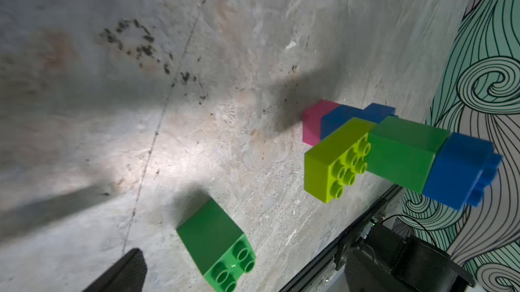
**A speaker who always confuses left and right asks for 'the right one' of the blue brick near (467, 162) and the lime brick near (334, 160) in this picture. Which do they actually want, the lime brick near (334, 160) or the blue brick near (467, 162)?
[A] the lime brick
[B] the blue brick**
[A]

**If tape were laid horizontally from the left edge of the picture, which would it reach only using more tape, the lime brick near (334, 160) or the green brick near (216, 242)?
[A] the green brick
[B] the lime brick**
[B]

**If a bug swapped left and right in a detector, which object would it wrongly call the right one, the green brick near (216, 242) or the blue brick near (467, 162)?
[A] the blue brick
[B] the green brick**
[B]

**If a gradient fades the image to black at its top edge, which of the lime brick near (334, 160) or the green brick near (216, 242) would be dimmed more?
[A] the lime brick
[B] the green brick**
[A]

